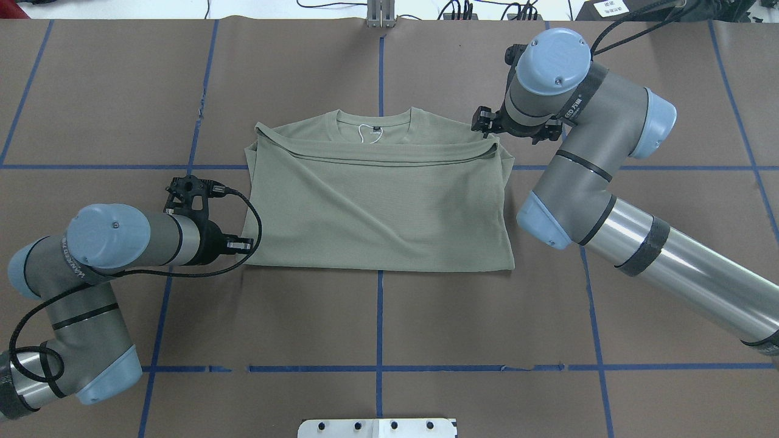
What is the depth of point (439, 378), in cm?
75.5
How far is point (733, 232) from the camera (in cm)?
85.6
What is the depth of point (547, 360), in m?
0.766
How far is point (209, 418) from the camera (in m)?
0.728
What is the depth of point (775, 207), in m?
0.879
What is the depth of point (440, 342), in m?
0.774
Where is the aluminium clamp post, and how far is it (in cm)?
(380, 13), 99.0 cm
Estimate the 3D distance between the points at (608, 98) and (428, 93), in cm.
52.2
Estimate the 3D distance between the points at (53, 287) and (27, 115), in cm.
64.7
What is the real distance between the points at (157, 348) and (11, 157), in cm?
53.9
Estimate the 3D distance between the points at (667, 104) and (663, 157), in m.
0.493
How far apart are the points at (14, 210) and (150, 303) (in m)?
0.360
